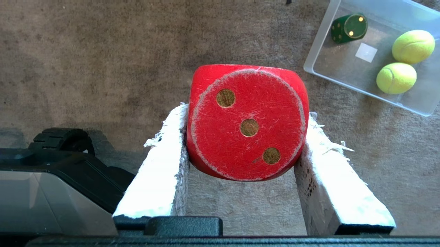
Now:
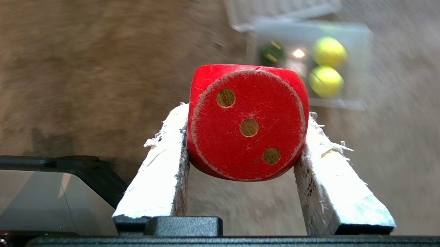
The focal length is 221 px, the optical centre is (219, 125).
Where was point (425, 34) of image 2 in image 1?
out of view
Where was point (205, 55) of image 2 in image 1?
[273, 8]
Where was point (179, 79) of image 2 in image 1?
[235, 29]
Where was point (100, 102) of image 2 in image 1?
[137, 28]
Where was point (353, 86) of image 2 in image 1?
[425, 96]
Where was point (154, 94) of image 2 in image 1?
[201, 38]
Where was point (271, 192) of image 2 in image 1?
[292, 177]
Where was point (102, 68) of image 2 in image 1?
out of view
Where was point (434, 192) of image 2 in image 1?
out of view
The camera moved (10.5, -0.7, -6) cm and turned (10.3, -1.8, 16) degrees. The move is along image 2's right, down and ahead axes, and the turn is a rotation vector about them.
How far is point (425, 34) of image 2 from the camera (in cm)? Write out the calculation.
Match in image 1: out of view, so can't triangulate
Estimated depth ≈ 56.0 cm
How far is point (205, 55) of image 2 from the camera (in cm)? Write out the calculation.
Match in image 1: (273, 8)
Lens distortion: small
Without the rotation = (273, 8) rotated by (-10.3, 1.8, -16) degrees = (249, 44)
Parallax in x = 249 - 205 = 44 px
Pixels from centre = 249 - 219 = 30 px
Depth = (focal length × move right - pixels from centre × move ahead) / parallax = (221 × 10.5 - 30 × (-6)) / 44 = (2320.5 - (-180)) / 44 = 2500.5 / 44 = 56.8 cm
